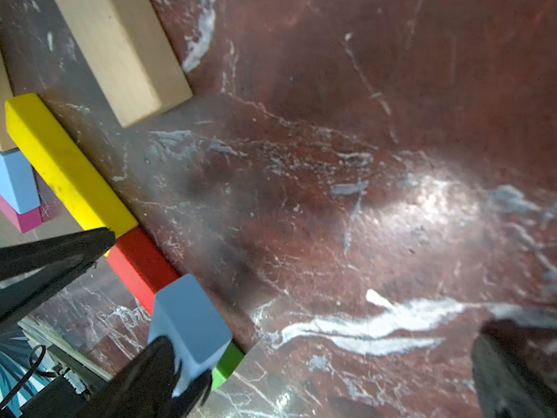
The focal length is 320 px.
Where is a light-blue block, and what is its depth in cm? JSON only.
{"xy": [187, 319], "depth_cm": 11.4}
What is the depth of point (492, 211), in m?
0.079
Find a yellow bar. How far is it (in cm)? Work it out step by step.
Pixel: (97, 209)
Opposite edges: (10, 99), (119, 237)
Apparent size = sqrt((119 - 10)^2 + (237 - 99)^2) = 176 px
True size: about 9.0 cm
Distance = focal length * true size / apparent size = 320 * 9.0 / 176 = 16.4 cm
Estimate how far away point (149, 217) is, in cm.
17.3
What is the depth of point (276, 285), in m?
0.138
